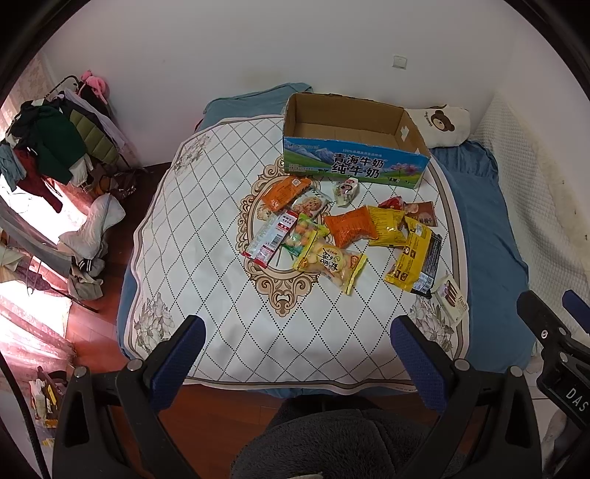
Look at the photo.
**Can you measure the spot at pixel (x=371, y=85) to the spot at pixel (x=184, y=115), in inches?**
48.9 inches.

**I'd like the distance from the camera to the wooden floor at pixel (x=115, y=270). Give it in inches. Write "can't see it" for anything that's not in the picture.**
50.0 inches.

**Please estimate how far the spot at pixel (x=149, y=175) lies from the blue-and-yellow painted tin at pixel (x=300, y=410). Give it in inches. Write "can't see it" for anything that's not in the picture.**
can't see it

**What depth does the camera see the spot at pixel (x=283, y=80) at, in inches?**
41.2 inches.

